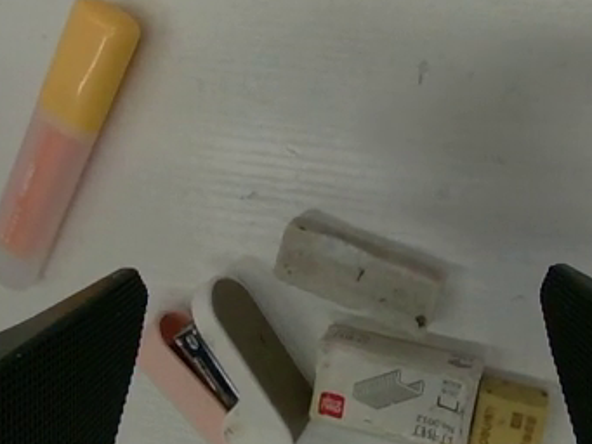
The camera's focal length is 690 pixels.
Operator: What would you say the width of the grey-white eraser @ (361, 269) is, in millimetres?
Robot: Somewhere near 25 mm.
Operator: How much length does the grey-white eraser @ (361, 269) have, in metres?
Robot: About 0.056 m, I think.
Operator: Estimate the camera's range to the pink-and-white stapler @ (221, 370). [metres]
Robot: Looks like 0.231 m.
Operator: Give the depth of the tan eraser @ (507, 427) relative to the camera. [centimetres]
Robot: 21.4 cm, roughly.
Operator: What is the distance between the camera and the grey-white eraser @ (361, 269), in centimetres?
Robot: The depth is 21.9 cm.
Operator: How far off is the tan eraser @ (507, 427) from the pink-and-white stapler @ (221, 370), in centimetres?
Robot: I get 9.5 cm.
